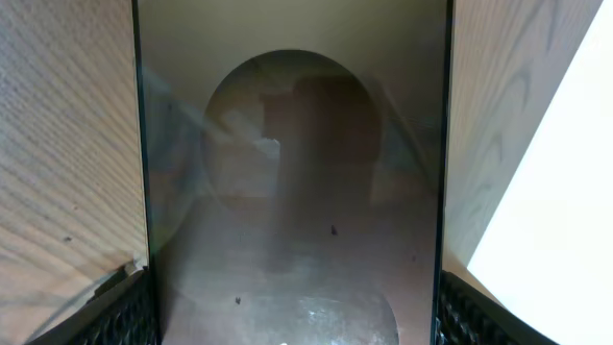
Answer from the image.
Input: the depth at pixel column 33, row 225?
Output: Looks like 17.7 centimetres.
Input: Which one is more distant from the lens: pixel column 577, row 155 or pixel column 82, row 288?
Output: It would be pixel column 577, row 155.
Input: Is pixel column 5, row 115 further back in the scene than pixel column 55, row 275? Reply YES or NO.
Output: NO
Input: How far does pixel column 525, row 62 lie from the point of view of this shot?
Output: About 34.0 centimetres from the camera.
Input: Tell me how far into the scene pixel column 595, row 130 sits, measured from the camera.
Output: 43.1 centimetres or so.
